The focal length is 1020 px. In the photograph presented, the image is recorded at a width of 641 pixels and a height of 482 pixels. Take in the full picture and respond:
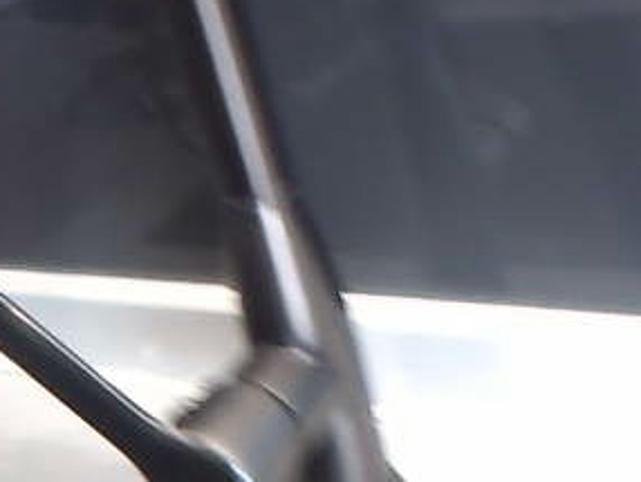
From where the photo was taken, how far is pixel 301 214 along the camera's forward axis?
14.11 inches

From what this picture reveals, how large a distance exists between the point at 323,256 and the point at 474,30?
0.324ft

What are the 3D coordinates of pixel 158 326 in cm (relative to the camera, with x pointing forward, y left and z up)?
(49.5, 7.7, -4.1)

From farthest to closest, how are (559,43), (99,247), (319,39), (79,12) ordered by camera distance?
(99,247)
(79,12)
(319,39)
(559,43)

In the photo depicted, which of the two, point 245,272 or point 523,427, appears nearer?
point 245,272

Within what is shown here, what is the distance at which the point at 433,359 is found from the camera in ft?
1.409

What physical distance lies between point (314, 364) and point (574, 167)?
121mm

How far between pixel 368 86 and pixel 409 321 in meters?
0.103

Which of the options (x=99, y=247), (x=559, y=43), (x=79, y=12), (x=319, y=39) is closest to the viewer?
(x=559, y=43)

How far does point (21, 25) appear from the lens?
470mm

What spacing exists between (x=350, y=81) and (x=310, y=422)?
0.442ft

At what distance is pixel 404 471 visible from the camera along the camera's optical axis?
1.419ft

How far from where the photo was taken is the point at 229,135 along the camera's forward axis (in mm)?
342

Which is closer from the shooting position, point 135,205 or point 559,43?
point 559,43

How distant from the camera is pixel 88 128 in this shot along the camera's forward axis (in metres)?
0.483

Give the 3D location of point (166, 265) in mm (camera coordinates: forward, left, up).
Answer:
(506, 74, -12)

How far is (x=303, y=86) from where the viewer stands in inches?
16.29

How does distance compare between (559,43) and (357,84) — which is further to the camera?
(357,84)

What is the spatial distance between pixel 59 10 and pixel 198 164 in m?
0.088

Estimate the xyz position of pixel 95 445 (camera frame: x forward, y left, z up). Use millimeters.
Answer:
(509, 108, -99)

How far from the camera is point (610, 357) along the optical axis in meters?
0.383

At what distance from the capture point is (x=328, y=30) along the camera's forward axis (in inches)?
15.57

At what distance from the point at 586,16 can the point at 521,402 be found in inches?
6.31
